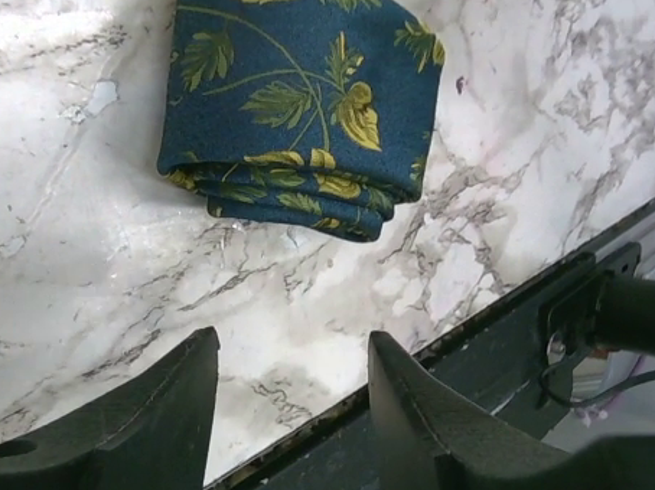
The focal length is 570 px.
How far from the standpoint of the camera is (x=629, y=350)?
461 mm

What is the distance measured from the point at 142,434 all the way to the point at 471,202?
0.285 meters

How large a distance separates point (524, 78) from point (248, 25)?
257 mm

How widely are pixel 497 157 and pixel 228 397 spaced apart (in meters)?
0.225

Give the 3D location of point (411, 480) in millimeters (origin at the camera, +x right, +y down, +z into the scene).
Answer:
(12, 35, 82)

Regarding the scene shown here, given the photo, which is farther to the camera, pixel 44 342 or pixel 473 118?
pixel 473 118

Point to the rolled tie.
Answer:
(296, 82)

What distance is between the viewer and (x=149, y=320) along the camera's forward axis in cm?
19.9

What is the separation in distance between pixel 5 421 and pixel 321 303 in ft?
0.443

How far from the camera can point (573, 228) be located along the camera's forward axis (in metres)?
0.451

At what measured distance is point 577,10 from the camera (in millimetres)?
408

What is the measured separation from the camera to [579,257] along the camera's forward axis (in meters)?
0.462

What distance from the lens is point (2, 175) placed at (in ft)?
0.528

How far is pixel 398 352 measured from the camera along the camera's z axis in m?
0.125

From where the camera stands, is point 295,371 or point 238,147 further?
point 295,371

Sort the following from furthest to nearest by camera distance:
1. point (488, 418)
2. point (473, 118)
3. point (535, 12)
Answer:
point (535, 12) → point (473, 118) → point (488, 418)

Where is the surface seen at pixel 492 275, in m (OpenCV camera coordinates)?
(0.107, 0.020, 0.368)

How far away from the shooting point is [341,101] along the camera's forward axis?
0.568 ft
